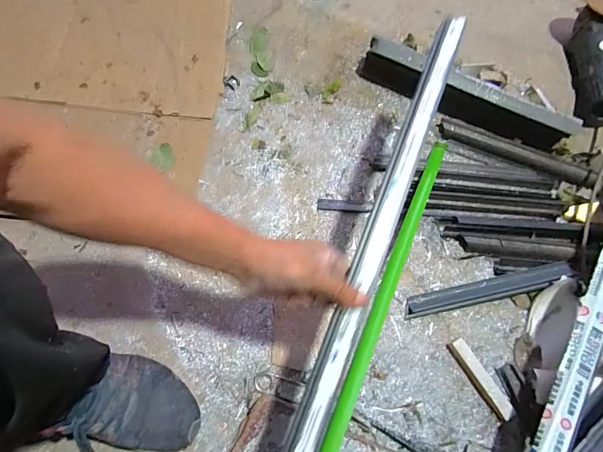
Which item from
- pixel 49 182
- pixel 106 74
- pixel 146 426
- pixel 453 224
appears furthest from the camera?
pixel 106 74

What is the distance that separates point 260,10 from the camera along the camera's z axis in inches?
29.26

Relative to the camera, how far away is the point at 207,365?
0.544 metres

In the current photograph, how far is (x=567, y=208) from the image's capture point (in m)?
0.656

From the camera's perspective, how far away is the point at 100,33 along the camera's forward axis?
0.765 metres

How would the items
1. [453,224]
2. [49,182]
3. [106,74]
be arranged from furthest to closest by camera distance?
[106,74], [453,224], [49,182]

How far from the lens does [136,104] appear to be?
71.7 centimetres

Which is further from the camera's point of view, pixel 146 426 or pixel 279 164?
pixel 279 164

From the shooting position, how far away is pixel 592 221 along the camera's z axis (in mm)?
633

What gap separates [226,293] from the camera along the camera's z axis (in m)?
0.587

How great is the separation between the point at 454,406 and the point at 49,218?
0.572 metres

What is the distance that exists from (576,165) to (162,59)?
2.648 ft

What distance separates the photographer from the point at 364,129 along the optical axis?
0.701 metres

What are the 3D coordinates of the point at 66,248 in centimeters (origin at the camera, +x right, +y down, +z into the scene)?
(-38.6, 3.7, 58.9)

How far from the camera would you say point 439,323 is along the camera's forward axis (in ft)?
1.938

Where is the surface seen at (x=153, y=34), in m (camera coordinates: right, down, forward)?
(-0.307, -0.398, 0.756)

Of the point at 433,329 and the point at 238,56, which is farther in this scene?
the point at 238,56

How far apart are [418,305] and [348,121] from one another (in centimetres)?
36.5

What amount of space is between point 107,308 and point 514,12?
97.6 cm

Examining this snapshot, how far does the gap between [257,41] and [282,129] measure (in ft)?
0.649

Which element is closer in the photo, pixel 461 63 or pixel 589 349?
pixel 589 349

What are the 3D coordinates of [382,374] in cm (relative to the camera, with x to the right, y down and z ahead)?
(12.3, 22.5, 55.3)

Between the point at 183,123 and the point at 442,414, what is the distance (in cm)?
66.2
